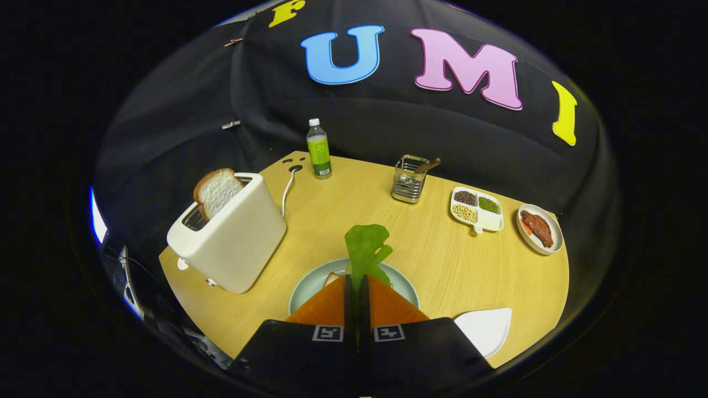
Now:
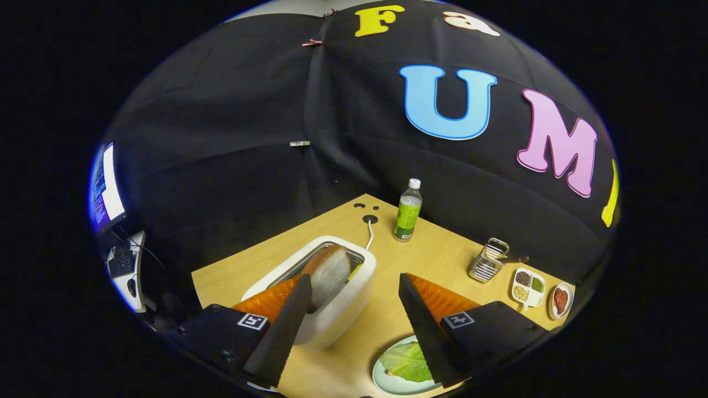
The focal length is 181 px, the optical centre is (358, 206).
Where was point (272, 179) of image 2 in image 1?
[214, 160]
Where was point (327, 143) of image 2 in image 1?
[254, 118]
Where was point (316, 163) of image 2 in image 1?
[249, 138]
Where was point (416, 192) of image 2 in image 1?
[319, 129]
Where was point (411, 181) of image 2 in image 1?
[311, 121]
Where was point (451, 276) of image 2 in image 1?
[373, 200]
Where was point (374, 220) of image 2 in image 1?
[298, 168]
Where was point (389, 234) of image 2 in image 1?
[310, 175]
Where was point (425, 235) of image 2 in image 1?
[346, 170]
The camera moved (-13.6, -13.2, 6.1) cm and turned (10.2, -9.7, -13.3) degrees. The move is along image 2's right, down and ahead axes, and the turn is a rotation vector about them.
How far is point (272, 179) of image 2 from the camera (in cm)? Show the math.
Same point in image 1: (214, 160)
Lens distortion: too large to triangulate
Estimated depth ~ 73.8 cm
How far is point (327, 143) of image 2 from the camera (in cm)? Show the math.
Same point in image 1: (254, 118)
Lens distortion: too large to triangulate
Estimated depth ~ 80.9 cm
